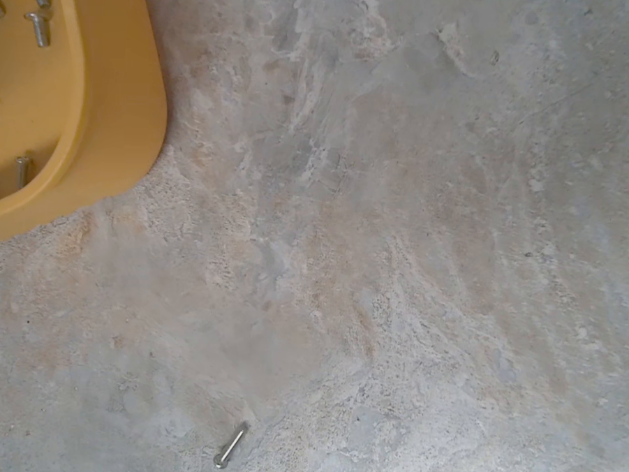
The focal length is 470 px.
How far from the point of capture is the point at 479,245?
7.77 inches

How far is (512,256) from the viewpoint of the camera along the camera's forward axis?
7.56 inches

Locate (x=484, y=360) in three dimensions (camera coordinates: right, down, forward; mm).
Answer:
(75, 51, 198)

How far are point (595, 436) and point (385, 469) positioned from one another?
0.093 meters

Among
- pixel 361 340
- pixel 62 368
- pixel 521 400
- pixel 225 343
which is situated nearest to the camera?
pixel 521 400

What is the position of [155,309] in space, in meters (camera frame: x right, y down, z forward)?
(-0.083, 0.037, 0.268)

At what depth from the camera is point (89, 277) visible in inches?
11.26

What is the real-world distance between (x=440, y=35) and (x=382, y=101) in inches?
1.43

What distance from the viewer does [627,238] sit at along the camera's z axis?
174 mm

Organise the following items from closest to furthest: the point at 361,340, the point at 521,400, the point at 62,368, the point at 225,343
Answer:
the point at 521,400 < the point at 361,340 < the point at 225,343 < the point at 62,368

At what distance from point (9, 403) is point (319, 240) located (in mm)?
226

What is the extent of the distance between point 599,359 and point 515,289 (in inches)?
1.66

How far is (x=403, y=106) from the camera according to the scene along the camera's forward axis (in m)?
0.209

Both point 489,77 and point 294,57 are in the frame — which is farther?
point 294,57

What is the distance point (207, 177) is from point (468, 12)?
0.481 ft

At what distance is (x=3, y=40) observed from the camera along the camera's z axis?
0.301m

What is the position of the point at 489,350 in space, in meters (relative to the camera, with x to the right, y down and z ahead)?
(0.077, 0.047, 0.197)

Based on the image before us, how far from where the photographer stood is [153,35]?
0.254 metres

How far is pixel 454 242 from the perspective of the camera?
20.2 centimetres

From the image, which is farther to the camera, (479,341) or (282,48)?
(282,48)

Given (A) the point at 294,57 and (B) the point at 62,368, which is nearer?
(A) the point at 294,57

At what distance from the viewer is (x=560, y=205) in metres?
0.183

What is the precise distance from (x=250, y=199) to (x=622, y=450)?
7.71 inches
